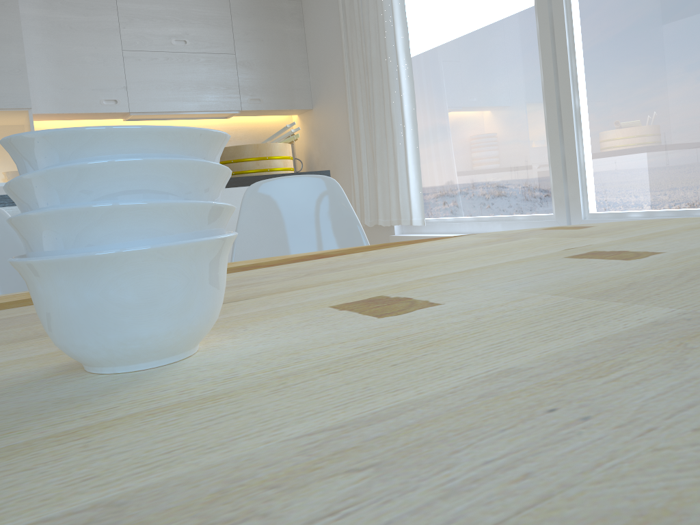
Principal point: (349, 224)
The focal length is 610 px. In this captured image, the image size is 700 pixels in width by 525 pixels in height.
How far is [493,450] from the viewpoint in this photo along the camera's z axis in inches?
8.9

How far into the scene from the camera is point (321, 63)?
4.60m

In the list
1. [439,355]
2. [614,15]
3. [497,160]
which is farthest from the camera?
[497,160]

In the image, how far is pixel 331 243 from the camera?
64.3 inches

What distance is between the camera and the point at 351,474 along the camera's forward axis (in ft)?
0.71

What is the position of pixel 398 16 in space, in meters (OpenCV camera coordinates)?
(0.29, -1.26, 3.65)

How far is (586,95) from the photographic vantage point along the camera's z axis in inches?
109

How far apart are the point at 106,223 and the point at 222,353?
0.12 meters

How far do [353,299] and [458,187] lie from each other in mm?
3070

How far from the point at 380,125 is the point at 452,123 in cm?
51

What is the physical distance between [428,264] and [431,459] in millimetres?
577

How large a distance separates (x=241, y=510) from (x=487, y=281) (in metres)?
0.45

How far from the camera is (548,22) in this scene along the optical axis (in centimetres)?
285

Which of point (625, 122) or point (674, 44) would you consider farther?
point (625, 122)

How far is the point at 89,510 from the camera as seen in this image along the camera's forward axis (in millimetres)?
211

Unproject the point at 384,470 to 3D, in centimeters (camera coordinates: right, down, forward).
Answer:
(1, 9, 22)

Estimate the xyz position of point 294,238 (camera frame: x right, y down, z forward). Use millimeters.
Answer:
(-150, 39, 1628)

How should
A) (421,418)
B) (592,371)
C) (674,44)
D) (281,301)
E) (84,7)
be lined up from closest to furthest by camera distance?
1. (421,418)
2. (592,371)
3. (281,301)
4. (674,44)
5. (84,7)

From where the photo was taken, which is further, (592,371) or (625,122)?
(625,122)

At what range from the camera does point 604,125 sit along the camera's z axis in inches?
106

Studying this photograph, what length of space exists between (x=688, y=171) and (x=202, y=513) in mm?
2622

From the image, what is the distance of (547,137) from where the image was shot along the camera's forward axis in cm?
296

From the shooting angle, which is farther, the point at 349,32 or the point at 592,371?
the point at 349,32
